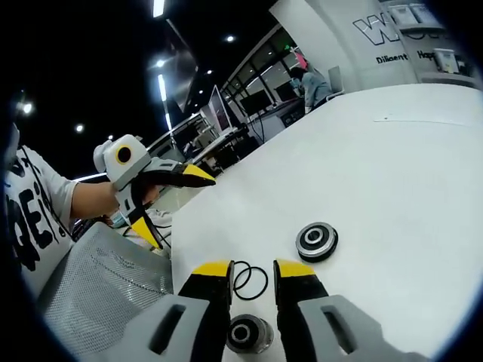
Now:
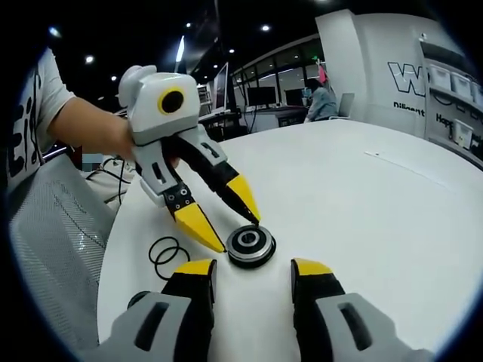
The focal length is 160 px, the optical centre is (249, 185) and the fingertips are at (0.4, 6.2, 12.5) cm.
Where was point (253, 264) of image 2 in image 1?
[322, 257]
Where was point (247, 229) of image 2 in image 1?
[311, 227]
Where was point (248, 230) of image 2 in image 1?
[312, 228]
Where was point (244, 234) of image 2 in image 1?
[309, 233]
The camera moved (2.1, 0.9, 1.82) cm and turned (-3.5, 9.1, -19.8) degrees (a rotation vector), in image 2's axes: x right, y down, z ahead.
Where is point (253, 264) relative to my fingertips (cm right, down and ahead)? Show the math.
Match in image 1: (322, 257)
Lens distortion: too large to triangulate
Depth ≈ 12.4 cm
Right of the camera ≈ 0.4 cm
Down from the camera ≈ 6.7 cm
From the fingertips = (right, down, depth) - fingertips = (0.4, 6.7, 12.4) - (0.4, 6.2, 12.5) = (0.0, 0.5, -0.1) cm
Would closing now pinch that exact spot? yes
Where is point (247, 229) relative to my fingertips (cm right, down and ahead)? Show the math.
Match in image 1: (311, 227)
Lens distortion: too large to triangulate
Depth ≈ 14.7 cm
Right of the camera ≈ -0.1 cm
Down from the camera ≈ 4.2 cm
From the fingertips = (right, down, depth) - fingertips = (-0.1, 4.2, 14.7) - (0.4, 6.2, 12.5) = (-0.5, -2.0, 2.2) cm
Would closing now pinch that exact spot? no
